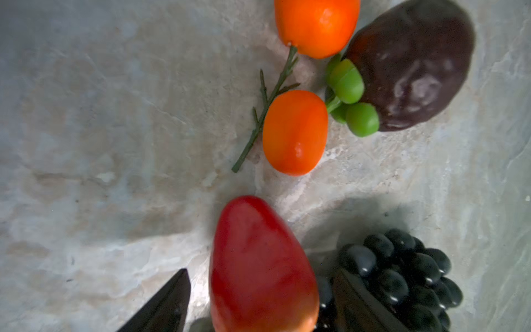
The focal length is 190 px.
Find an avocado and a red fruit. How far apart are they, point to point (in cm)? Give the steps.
Avocado: pixel (416, 63), depth ≈ 8.2 cm
Red fruit: pixel (259, 244), depth ≈ 9.4 cm
Gap in the image plane ≈ 10.5 cm
Depth gap = 9.4 - 8.2 = 1.2 cm
Straight-line distance = √(gap in the image plane² + depth gap²) = √(10.5² + 1.2²) = 10.6 cm
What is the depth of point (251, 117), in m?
0.117
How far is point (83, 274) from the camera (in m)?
0.104
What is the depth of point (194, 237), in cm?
11.8
